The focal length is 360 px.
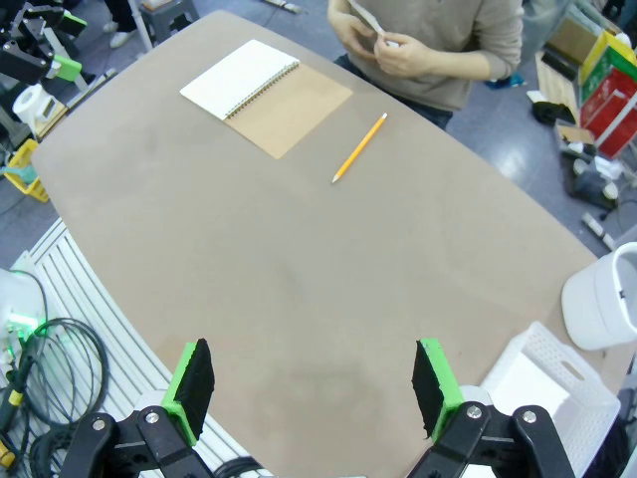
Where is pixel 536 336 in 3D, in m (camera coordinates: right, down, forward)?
(0.289, 0.118, 0.411)

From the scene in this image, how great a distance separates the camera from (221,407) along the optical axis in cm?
44.2

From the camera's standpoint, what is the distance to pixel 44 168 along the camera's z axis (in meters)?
0.59

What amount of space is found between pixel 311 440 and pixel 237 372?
134 mm

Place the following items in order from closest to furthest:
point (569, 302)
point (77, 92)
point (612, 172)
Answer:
point (569, 302) → point (612, 172) → point (77, 92)

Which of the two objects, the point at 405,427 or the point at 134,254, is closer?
the point at 405,427

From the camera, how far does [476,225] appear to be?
0.54m

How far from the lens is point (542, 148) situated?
173.0cm

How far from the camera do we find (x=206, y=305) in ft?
1.62

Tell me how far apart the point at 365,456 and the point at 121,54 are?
275.9cm

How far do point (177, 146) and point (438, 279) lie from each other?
1.613 ft

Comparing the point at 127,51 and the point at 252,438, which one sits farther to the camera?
the point at 127,51

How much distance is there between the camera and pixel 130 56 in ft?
6.68

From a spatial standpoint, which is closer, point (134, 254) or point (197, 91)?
point (134, 254)

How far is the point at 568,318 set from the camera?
464 mm

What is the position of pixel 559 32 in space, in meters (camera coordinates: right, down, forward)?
(1.781, -1.591, 1.909)

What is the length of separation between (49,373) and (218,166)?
566 mm

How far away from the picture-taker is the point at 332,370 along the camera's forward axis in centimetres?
46.1

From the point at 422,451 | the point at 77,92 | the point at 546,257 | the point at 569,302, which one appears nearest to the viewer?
the point at 422,451

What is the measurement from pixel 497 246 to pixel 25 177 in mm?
2067

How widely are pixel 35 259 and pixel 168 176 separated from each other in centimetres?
45.4

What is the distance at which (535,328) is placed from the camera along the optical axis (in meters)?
0.40

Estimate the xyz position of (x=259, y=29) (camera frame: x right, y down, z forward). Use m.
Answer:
(-0.139, -0.503, 0.725)
